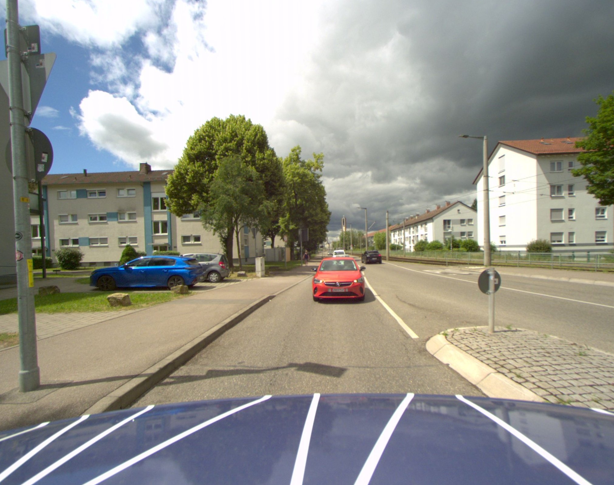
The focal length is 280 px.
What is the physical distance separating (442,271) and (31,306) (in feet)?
67.0

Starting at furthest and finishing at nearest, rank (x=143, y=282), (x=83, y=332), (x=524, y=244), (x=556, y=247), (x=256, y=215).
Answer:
(x=524, y=244), (x=556, y=247), (x=256, y=215), (x=143, y=282), (x=83, y=332)

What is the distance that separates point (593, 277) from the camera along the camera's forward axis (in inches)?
449

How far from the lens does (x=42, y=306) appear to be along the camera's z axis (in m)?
8.70

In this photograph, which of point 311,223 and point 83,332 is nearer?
point 83,332

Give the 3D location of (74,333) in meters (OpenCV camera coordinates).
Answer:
(-4.80, 1.89, 5.83)

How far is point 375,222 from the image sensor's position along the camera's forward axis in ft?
173

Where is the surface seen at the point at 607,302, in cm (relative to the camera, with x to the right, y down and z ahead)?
(862, 172, 753)

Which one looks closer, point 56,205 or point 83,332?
point 83,332

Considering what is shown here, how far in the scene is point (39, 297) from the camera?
9.71 m

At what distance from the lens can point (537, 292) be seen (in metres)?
9.60

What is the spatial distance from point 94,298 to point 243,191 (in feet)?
38.1

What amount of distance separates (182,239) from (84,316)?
24.5 meters

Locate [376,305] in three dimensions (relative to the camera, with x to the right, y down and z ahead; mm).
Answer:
(2155, 1926, 8331)

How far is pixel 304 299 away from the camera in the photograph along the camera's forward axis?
10.2 m

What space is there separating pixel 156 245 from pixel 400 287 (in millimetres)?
27634

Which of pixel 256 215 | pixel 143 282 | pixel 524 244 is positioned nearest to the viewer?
pixel 143 282

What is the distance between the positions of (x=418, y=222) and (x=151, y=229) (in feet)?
201

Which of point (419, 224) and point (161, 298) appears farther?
point (419, 224)

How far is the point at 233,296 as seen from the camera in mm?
10505

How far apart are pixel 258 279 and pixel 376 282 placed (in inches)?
281

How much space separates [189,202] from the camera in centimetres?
2254

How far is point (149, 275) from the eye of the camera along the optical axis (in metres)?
11.3
